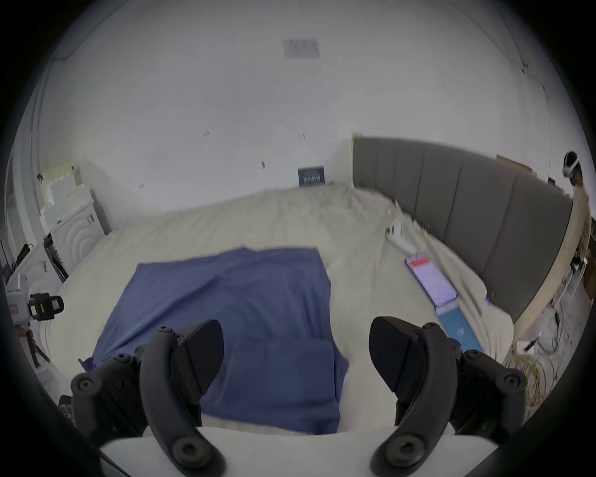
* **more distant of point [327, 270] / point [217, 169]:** Point [217, 169]
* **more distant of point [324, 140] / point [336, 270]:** Point [324, 140]
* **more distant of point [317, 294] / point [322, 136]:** Point [322, 136]
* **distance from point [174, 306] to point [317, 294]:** 36.1 centimeters
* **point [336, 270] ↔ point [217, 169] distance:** 102.6 centimeters
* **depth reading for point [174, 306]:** 35.8 centimeters
